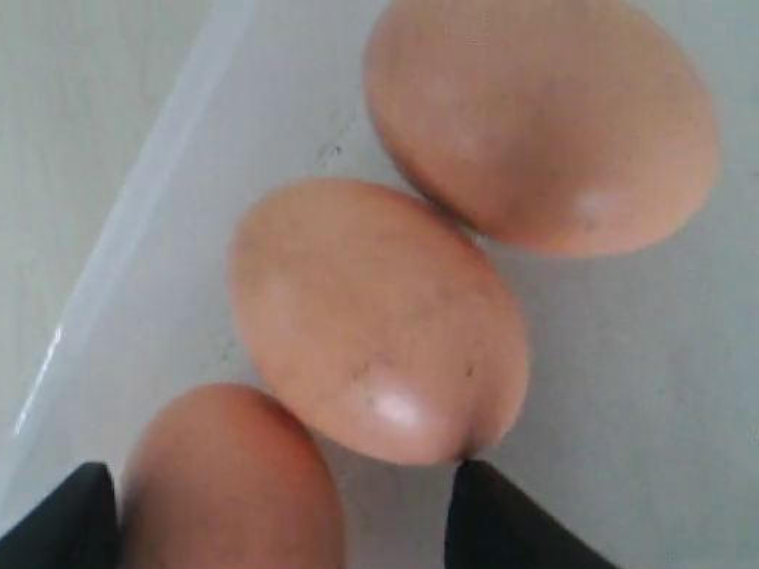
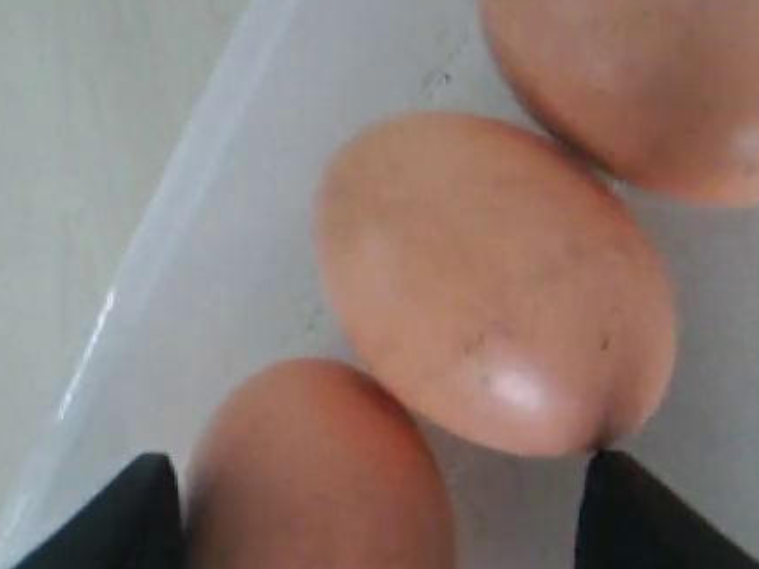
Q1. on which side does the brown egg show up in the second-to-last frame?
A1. right

